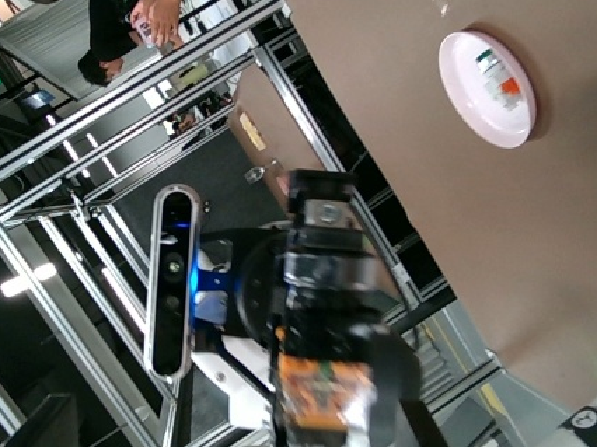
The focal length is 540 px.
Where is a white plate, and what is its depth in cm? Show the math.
Pixel: (505, 126)
Edge pixels: (460, 32), (517, 146)
Size in the image = sqrt((517 - 460)^2 + (146 - 32)^2) = 127 px
Actual size: about 17.4 cm
Distance = focal length * actual size / size in the image = 540 * 17.4 / 127 = 74.0 cm
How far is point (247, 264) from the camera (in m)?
0.306
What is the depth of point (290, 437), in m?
0.241
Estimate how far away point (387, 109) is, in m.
1.149
